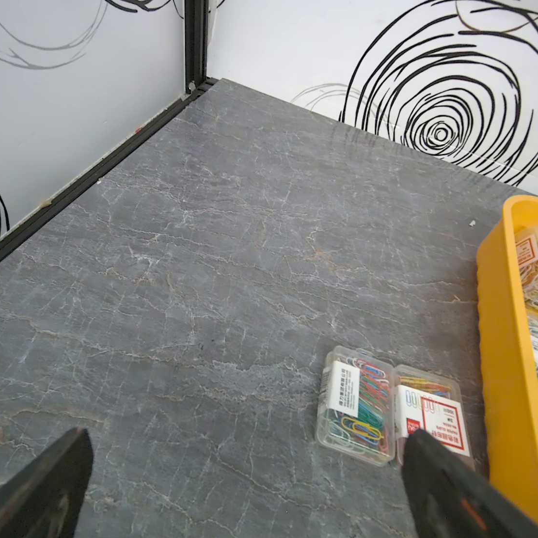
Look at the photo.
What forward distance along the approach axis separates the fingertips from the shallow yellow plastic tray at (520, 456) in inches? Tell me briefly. Looks like 2.6 inches.
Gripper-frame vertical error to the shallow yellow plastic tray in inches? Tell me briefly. It's 4.3 inches down.
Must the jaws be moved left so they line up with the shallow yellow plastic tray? No
